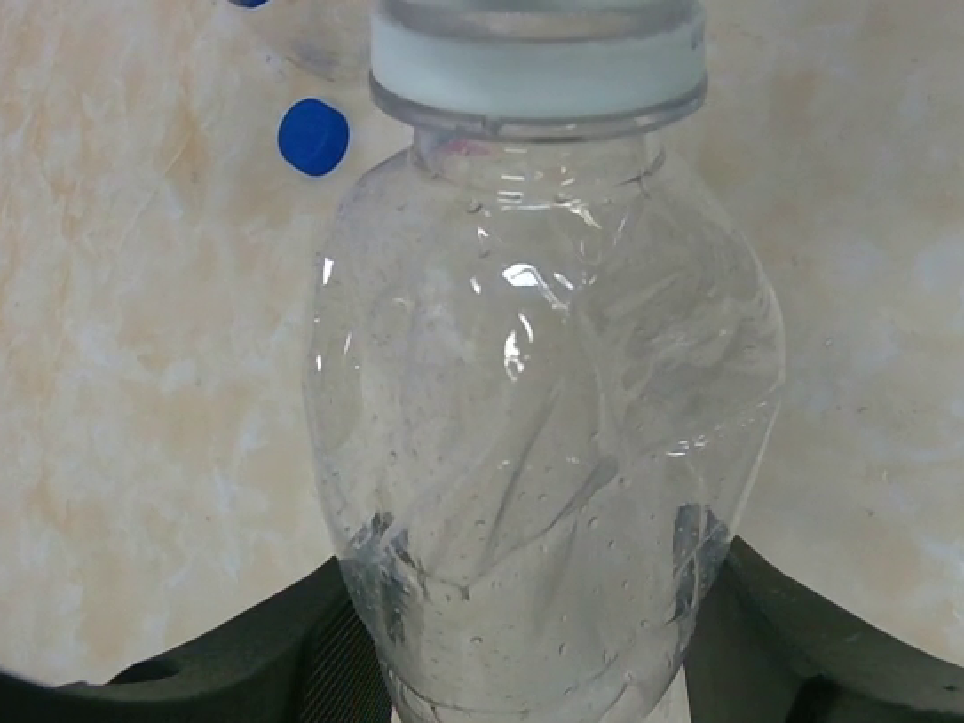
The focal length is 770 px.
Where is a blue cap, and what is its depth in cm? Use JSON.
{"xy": [311, 128], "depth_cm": 32.2}
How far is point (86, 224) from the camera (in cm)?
40.3
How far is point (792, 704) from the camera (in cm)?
8.4
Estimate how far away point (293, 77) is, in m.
0.345
